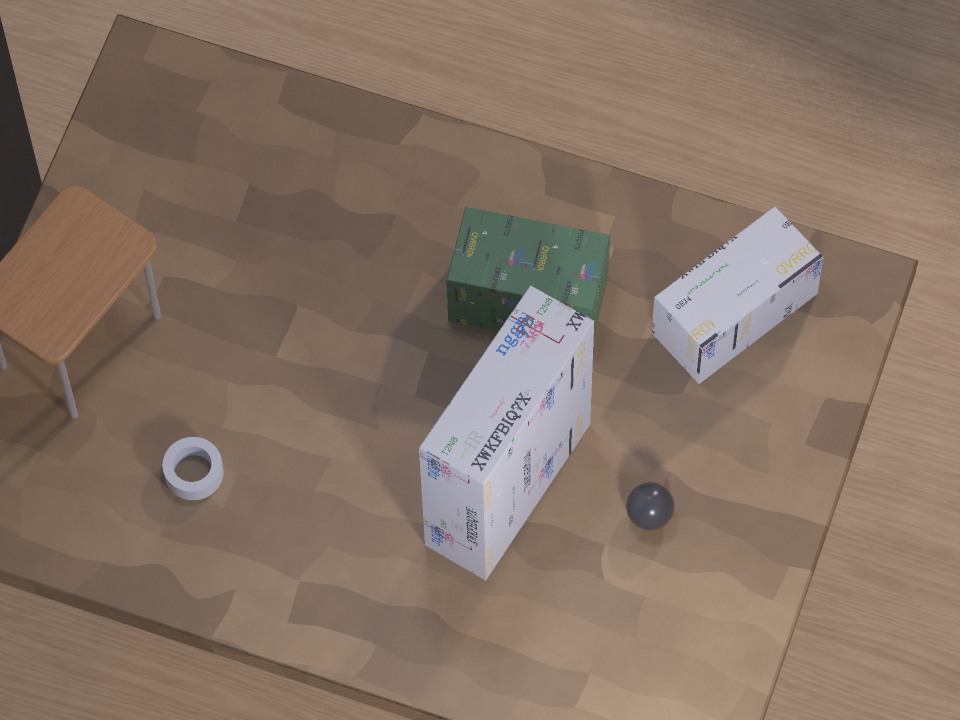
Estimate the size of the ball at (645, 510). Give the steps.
Physical span ≈ 3.9 cm
Opposite edges: (633, 523), (667, 489)
Span in pixels = √((667 − 633)² + (523 − 489)²) = 48 px
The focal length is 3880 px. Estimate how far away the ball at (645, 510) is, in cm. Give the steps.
Depth = focal length × physical span / span in pixels = 3880 × 3.9 / 48 = 315.2 cm
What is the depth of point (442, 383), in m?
3.25
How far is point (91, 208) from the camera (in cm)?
317.3
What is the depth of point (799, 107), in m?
4.06
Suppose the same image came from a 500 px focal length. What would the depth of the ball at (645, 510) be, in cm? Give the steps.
Depth = focal length × physical span / span in pixels = 500 × 3.9 / 48 = 40.6 cm
